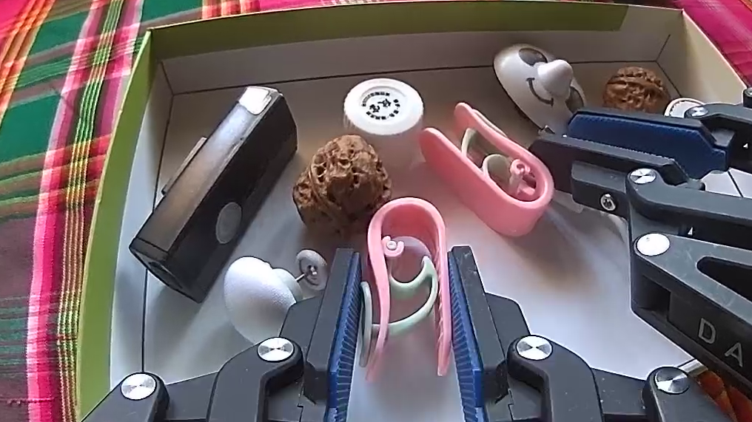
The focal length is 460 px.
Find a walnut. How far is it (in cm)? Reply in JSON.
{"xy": [341, 188], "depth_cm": 12.2}
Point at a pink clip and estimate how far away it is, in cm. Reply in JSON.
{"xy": [514, 208], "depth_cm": 13.3}
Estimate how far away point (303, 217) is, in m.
0.13
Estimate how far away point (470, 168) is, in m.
0.14
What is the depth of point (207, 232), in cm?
11.5
